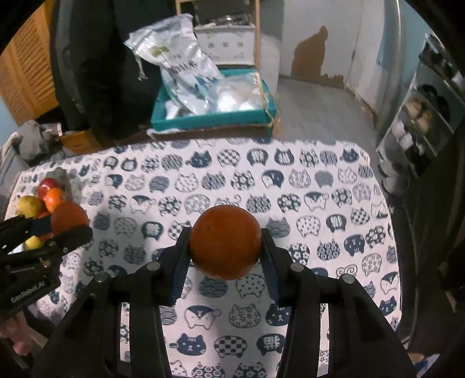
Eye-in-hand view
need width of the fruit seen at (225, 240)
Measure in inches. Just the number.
1.6
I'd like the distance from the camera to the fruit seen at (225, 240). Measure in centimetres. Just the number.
8.9
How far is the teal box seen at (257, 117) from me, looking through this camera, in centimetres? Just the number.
45.2
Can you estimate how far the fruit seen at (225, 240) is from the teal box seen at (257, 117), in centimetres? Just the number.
43.2
